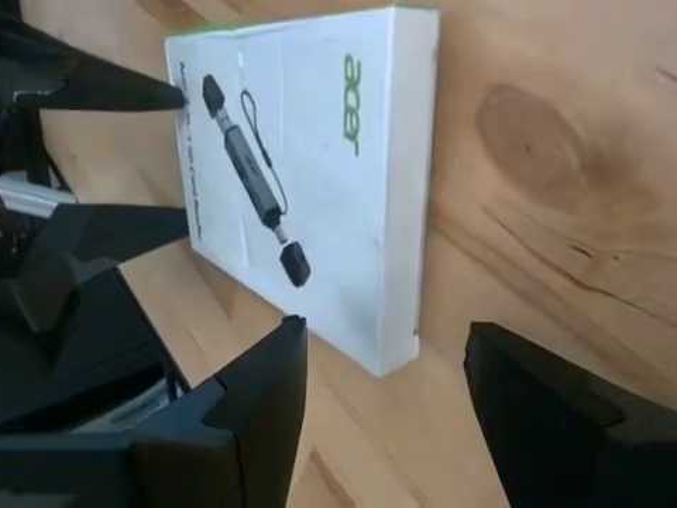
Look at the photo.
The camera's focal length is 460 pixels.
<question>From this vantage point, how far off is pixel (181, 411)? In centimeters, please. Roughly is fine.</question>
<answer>Depth: 6 centimeters.</answer>
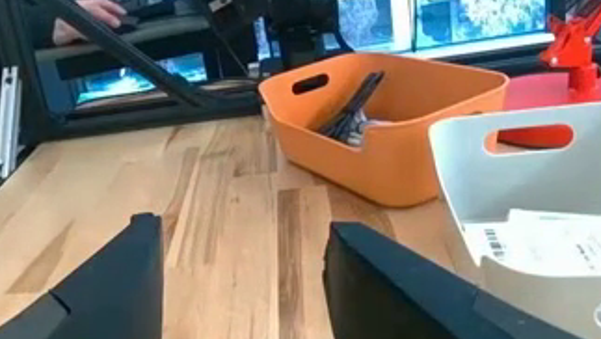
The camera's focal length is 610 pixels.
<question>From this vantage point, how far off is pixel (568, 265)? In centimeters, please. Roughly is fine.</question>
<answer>Depth: 38 centimeters.</answer>
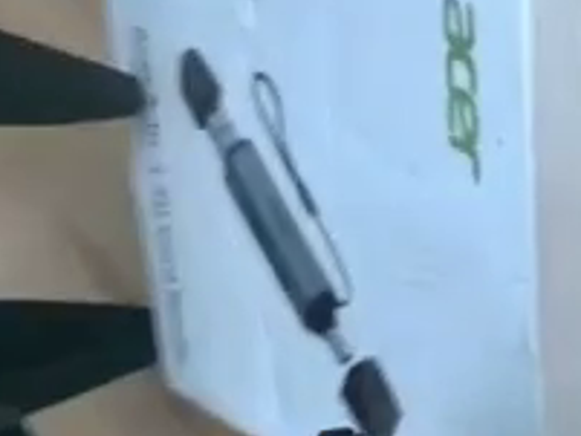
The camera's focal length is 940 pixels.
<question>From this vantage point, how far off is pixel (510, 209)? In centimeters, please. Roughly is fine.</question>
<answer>Depth: 10 centimeters.</answer>
